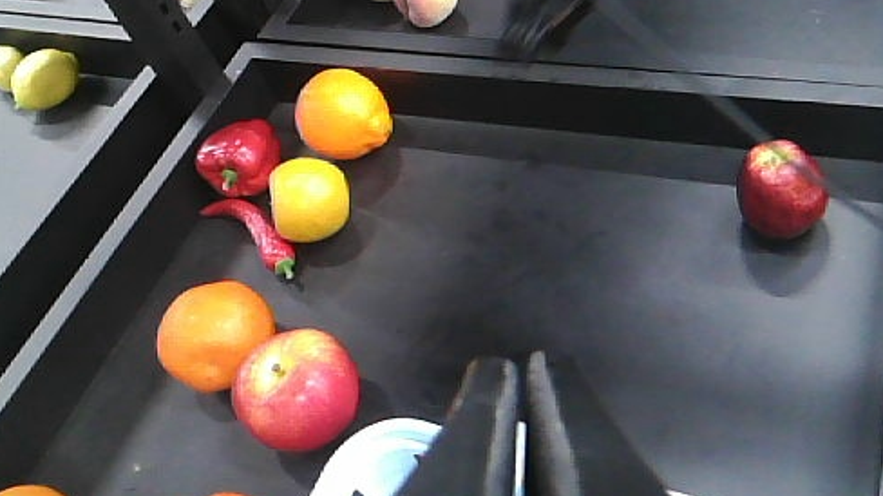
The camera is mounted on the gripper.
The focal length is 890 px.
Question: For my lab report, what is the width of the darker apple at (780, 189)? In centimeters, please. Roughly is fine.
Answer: 7cm

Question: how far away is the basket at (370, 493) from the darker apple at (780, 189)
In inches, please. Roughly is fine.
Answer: 15in

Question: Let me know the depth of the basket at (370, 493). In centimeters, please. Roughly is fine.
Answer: 59cm

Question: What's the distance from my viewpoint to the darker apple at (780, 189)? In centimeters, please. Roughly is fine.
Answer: 71cm

